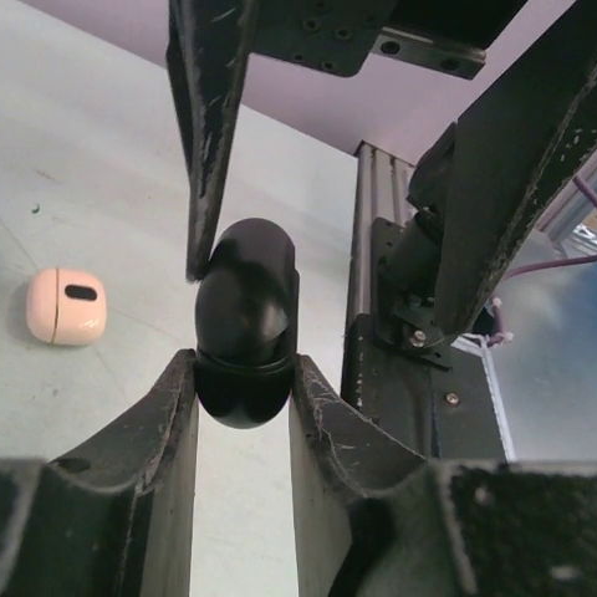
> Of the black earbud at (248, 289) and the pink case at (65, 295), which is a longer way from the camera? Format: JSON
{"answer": "pink case"}
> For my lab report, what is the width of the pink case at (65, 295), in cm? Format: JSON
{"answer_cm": 4.3}
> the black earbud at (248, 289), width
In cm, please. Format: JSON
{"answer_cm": 2.4}
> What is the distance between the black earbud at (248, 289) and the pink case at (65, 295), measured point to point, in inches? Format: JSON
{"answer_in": 8.4}
